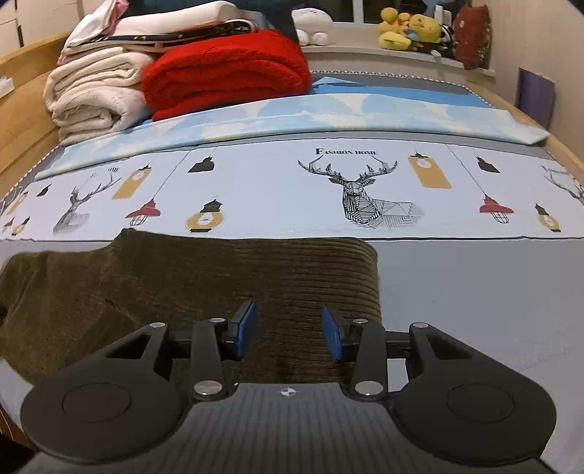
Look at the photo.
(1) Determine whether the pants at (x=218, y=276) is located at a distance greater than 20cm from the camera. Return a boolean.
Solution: true
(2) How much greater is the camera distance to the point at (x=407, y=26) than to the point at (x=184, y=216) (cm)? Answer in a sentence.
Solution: The distance from the camera to the point at (x=407, y=26) minus the distance to the point at (x=184, y=216) comes out to 53.6cm.
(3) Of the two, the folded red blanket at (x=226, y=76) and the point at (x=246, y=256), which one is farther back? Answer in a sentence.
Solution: Comparing how far the folded red blanket at (x=226, y=76) and the point at (x=246, y=256) are from the camera, the farther is the folded red blanket at (x=226, y=76).
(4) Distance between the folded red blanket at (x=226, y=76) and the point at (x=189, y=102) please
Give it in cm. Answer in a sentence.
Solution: The distance of the folded red blanket at (x=226, y=76) from the point at (x=189, y=102) is about 16.6cm.
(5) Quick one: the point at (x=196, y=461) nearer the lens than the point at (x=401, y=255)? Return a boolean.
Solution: true
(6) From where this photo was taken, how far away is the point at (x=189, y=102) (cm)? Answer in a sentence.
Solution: In camera coordinates, the point at (x=189, y=102) has a depth of 79.3cm.
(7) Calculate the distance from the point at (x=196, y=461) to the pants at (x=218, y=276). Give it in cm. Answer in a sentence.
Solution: The pants at (x=218, y=276) lie at a distance from the point at (x=196, y=461) of about 23.1cm.
